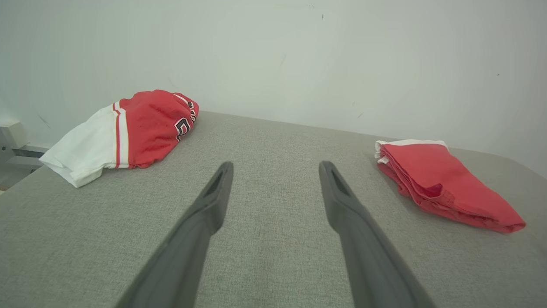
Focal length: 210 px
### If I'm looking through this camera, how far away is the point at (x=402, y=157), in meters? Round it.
It's 0.33 meters away.

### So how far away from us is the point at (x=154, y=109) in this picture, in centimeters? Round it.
It's 31 centimeters away.

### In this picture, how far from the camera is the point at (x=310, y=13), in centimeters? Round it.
I'd estimate 54 centimeters.

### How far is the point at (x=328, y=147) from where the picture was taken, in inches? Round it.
Approximately 16 inches.

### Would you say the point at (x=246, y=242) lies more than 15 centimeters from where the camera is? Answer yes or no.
yes

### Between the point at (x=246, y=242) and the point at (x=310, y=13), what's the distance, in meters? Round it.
About 0.57 meters apart.

